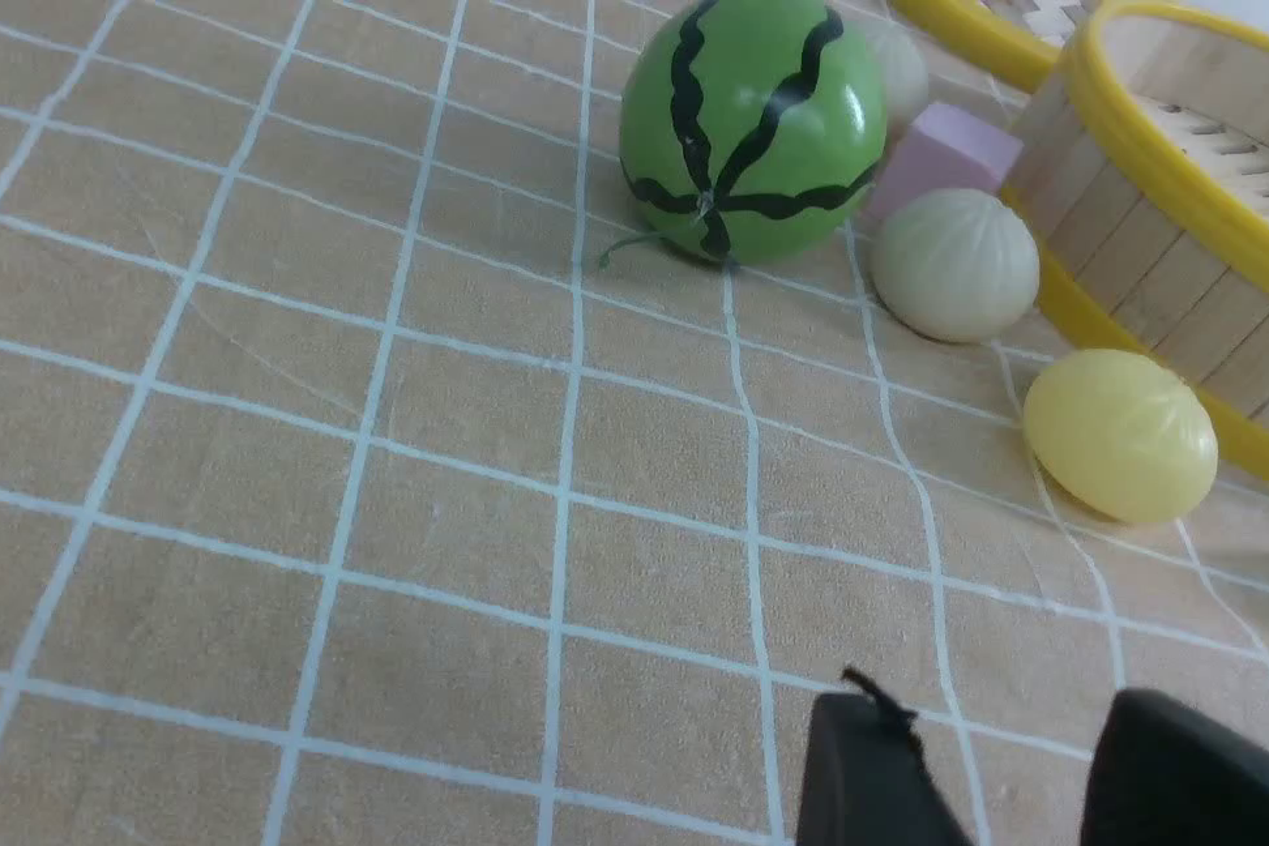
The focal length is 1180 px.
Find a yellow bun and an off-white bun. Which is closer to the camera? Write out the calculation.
Yellow bun: pixel (1120, 435), depth ≈ 32.2 cm
Off-white bun: pixel (955, 264), depth ≈ 36.2 cm
Comparison: 32.2 < 36.2
Answer: yellow bun
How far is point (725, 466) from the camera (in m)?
0.297
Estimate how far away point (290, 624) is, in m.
0.226
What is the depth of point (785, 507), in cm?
29.4
